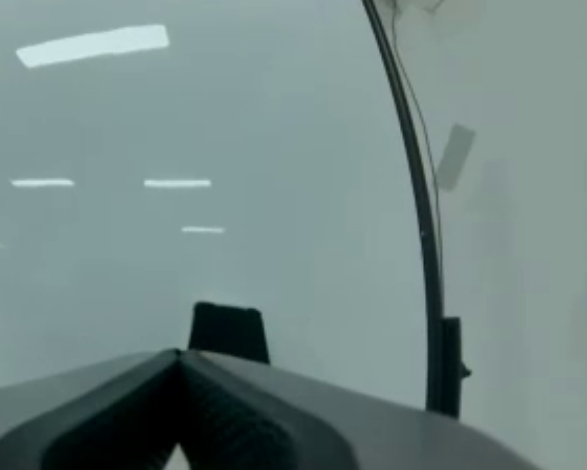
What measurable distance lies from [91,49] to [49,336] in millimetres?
341

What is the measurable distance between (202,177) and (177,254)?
3.24 inches

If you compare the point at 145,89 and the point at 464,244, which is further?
the point at 464,244

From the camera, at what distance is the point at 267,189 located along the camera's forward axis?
318 millimetres

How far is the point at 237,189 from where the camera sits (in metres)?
0.308

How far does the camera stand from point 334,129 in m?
0.363

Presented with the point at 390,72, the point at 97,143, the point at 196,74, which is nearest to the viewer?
the point at 97,143

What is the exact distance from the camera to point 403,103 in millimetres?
407

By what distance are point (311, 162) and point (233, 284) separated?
0.153 m

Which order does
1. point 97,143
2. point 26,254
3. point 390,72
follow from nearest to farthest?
1. point 26,254
2. point 97,143
3. point 390,72

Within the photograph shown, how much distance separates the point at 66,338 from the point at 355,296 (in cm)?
27.2

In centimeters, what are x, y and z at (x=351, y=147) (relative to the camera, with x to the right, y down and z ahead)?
(6.8, -9.6, 36.3)

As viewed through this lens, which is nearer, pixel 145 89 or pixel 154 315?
pixel 154 315

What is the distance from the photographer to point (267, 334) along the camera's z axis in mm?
286

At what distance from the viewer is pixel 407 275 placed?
13.64 inches

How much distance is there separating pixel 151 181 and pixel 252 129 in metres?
0.124

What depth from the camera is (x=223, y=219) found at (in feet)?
0.974

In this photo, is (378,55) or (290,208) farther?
(378,55)

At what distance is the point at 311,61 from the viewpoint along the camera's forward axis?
1.250 ft

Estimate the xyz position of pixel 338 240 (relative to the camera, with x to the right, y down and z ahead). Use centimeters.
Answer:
(4.5, 0.5, 33.0)

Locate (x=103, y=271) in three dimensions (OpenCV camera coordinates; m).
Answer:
(-0.166, 0.038, 0.249)

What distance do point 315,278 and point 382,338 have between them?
3.60 inches

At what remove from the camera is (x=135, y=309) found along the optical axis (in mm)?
252
